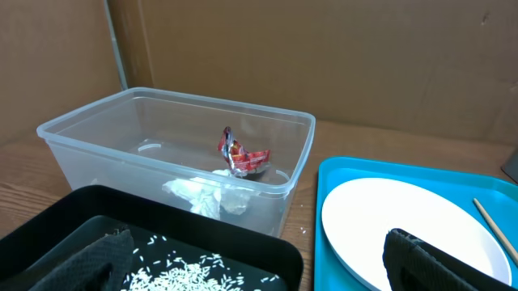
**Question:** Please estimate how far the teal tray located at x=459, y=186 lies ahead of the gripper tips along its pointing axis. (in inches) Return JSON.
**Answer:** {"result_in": 10.6}

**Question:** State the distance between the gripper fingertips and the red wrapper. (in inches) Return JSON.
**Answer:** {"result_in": 9.7}

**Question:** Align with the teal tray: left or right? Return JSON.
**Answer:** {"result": "right"}

